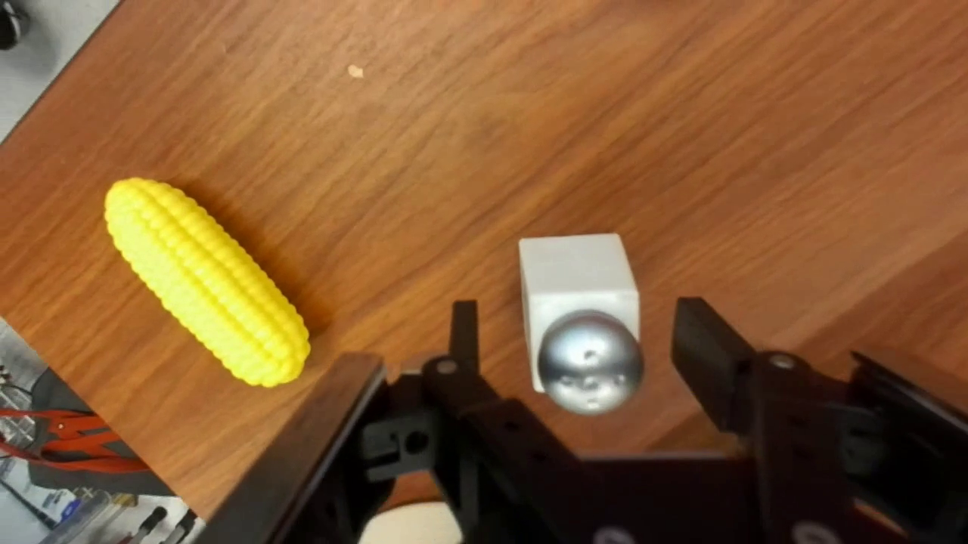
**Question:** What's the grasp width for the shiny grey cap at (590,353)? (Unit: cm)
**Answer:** About 2.6 centimeters, judging by the image.

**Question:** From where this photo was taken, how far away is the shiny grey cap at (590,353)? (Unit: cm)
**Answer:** The depth is 13.7 centimeters.

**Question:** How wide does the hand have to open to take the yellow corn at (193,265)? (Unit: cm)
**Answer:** About 3.2 centimeters, judging by the image.

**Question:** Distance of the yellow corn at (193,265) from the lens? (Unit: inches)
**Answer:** Somewhere near 7.5 inches.

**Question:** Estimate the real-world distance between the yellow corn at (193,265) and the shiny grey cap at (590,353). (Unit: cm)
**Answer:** 13.8 centimeters

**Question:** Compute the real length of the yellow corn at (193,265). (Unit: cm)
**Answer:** About 9.0 centimeters, I think.

